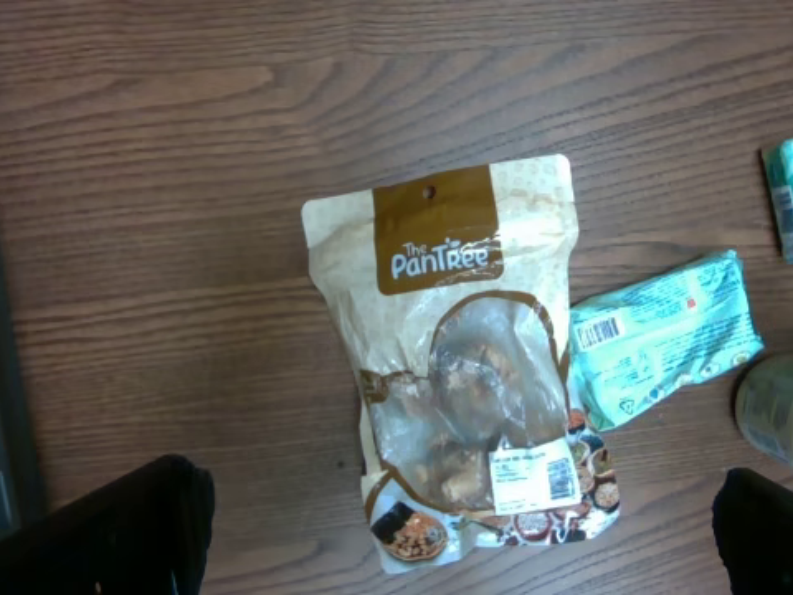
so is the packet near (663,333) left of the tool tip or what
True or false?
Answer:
False
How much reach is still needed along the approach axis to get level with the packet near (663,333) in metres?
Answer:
Approximately 0.209 m
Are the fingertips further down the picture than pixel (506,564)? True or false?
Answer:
False
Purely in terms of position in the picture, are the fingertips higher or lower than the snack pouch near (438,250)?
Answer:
Lower
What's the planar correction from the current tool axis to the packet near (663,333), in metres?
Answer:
Right by 0.121 m, down by 0.087 m
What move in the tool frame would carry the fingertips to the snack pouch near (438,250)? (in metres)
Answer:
Left by 0.012 m, down by 0.032 m, forward by 0.201 m
